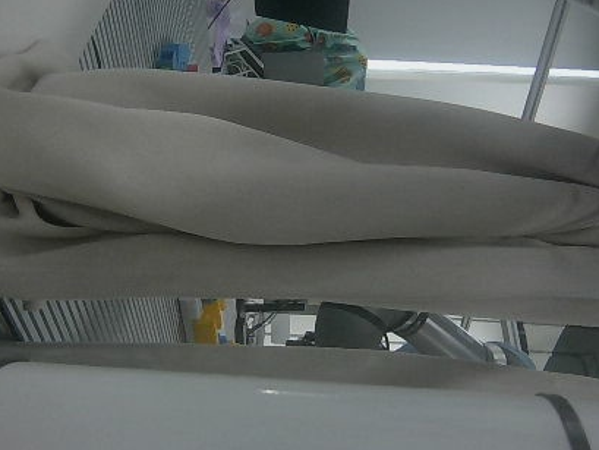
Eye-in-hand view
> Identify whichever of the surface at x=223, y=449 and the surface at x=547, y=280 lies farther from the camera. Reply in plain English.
I think the surface at x=547, y=280.
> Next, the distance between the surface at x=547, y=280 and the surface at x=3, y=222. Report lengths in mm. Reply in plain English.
They're about 509 millimetres apart.
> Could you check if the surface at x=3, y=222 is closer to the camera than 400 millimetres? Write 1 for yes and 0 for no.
0
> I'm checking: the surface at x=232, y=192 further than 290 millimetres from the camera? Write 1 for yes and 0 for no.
1
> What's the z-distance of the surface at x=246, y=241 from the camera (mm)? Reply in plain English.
Close to 625 millimetres.
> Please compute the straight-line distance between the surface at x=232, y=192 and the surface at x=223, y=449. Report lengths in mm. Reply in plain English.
Roughly 351 millimetres in a straight line.
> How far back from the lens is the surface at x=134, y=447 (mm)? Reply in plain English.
Depth: 274 millimetres.
